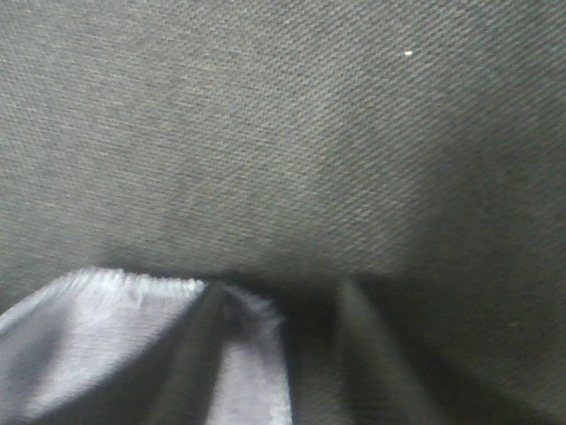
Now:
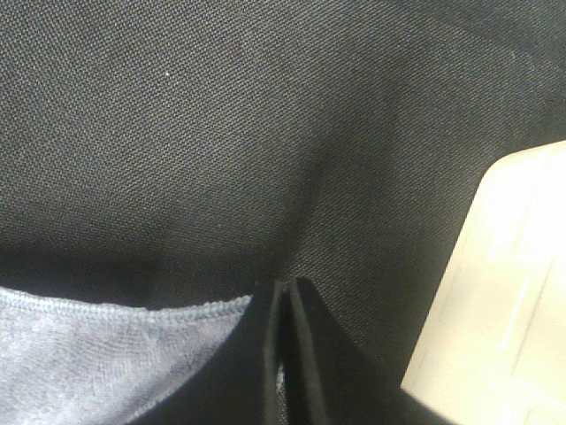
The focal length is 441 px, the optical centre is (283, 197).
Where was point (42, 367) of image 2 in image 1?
out of view
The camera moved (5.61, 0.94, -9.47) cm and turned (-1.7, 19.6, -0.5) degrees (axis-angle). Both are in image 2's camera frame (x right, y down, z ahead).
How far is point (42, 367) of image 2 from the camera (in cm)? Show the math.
Same point in image 1: out of view, so can't triangulate
Estimated depth ≈ 20.2 cm
